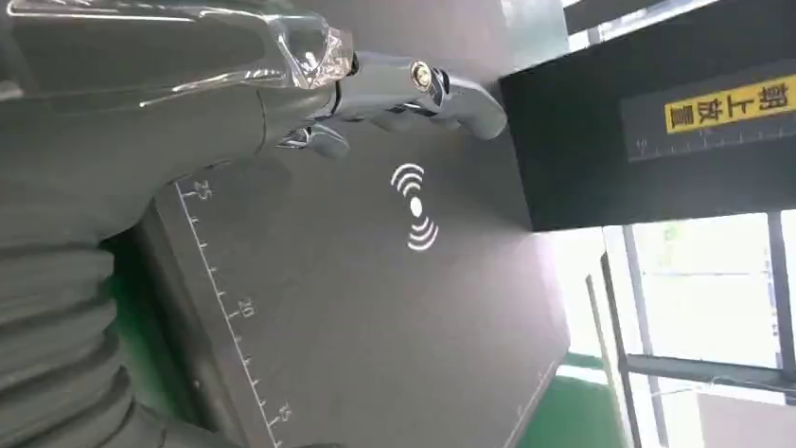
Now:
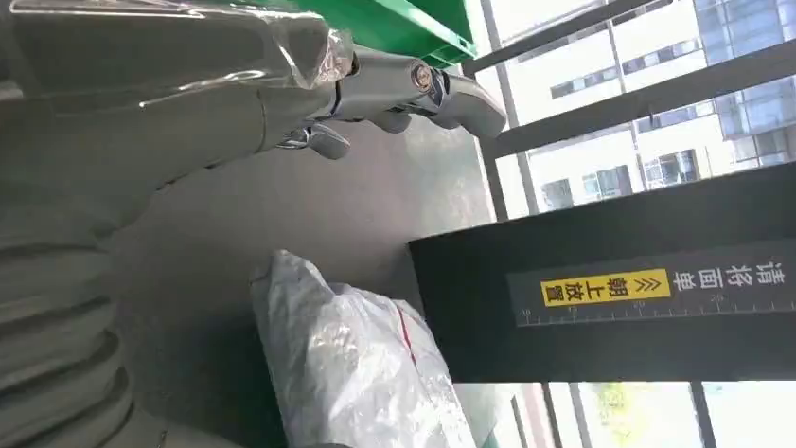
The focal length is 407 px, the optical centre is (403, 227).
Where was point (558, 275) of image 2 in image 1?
[691, 92]
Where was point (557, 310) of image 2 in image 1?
[684, 136]
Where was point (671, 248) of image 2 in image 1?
out of view
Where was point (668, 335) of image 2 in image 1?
out of view
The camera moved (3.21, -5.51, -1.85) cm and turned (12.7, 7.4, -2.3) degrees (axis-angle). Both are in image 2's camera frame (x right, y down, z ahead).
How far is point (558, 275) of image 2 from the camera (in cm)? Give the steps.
Same point in image 1: (691, 92)
Lens distortion: small
With the camera's turn undone = (691, 92) rotated by (-12.7, -7.4, 2.3) degrees = (611, 202)
Parallax in y = 202 - 275 = -73 px
Pixels from centre = 202 - 227 = -25 px
Depth = (focal length * move down - pixels from centre * move ahead) / parallax = (407 * (-5.51) - (-25) * (-1.85)) / (-73) = (-2242.57 - 46.25) / (-73) = -2288.82 / (-73) = 31.4 cm
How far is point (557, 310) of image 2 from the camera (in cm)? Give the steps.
Same point in image 1: (684, 136)
Lens distortion: small
With the camera's turn undone = (684, 136) rotated by (-12.7, -7.4, 2.3) degrees = (609, 240)
Parallax in y = 240 - 310 = -70 px
Pixels from centre = 240 - 227 = 13 px
Depth = (focal length * move down - pixels from centre * move ahead) / parallax = (407 * (-5.51) - 13 * (-1.85)) / (-70) = (-2242.57 - (-24.05)) / (-70) = -2218.52 / (-70) = 31.7 cm
